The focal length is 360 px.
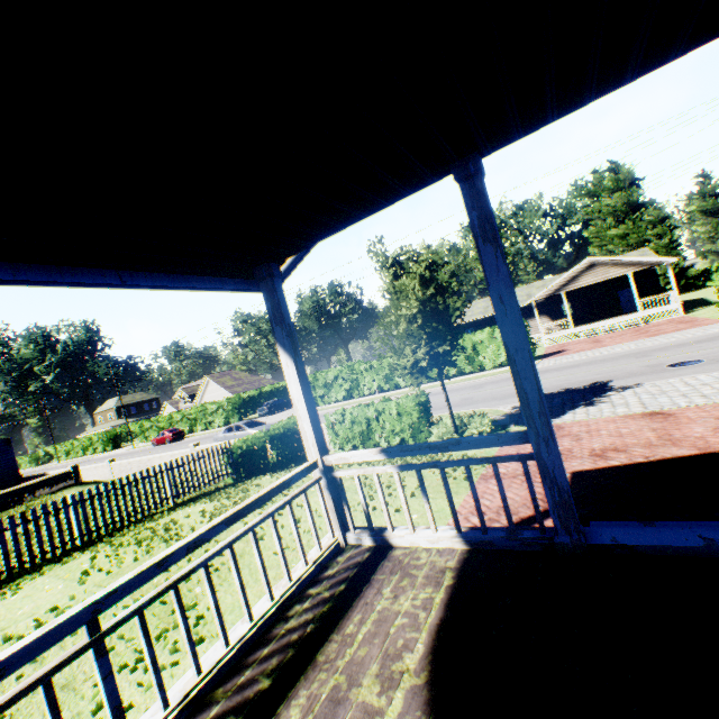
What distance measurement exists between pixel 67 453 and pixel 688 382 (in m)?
85.3

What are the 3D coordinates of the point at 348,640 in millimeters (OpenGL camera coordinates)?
(-83, -2196, -2805)

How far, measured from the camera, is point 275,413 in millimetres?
42469

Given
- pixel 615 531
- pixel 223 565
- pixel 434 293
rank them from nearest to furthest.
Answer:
pixel 615 531 → pixel 223 565 → pixel 434 293

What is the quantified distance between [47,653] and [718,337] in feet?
80.8

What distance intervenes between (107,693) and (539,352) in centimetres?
3346

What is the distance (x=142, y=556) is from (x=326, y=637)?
5.39 metres

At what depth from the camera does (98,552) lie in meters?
7.35

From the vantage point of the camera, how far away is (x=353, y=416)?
13680 mm

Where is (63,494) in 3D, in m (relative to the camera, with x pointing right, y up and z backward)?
(-17.38, -7.95, -21.11)

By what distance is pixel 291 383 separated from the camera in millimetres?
4348

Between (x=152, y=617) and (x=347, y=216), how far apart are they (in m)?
5.89

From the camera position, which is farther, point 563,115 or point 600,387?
point 600,387

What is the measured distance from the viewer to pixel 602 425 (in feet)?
32.0

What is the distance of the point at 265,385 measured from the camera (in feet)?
204

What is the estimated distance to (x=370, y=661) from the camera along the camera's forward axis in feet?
8.41

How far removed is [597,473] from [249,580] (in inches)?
244

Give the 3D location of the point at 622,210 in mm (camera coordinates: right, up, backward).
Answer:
(47724, 26966, -65125)

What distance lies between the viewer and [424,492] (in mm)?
3756

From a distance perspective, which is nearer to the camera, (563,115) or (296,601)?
(563,115)

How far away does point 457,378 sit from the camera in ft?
92.2

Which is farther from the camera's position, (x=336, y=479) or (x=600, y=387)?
(x=600, y=387)

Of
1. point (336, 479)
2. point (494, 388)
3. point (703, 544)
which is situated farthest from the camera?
point (494, 388)
